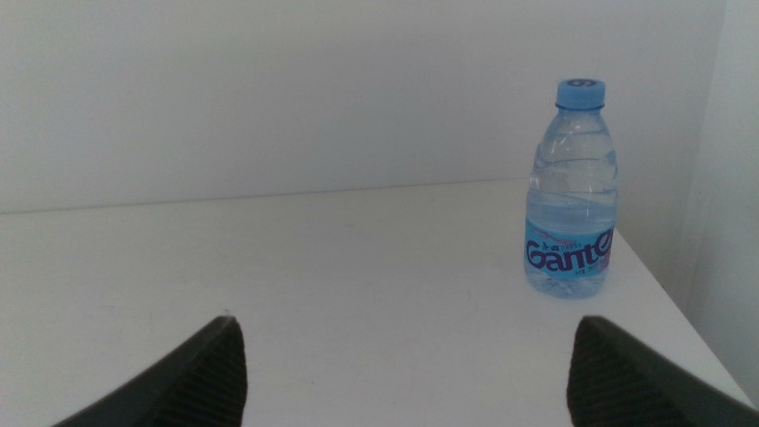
How big is the sideways gap from the hand to the bottle, and which way? Roughly is fine. Answer: 0.13 metres to the right
How far does the hand need to go straight ahead to be even with the bottle? Roughly is fine. Answer: 0.26 metres
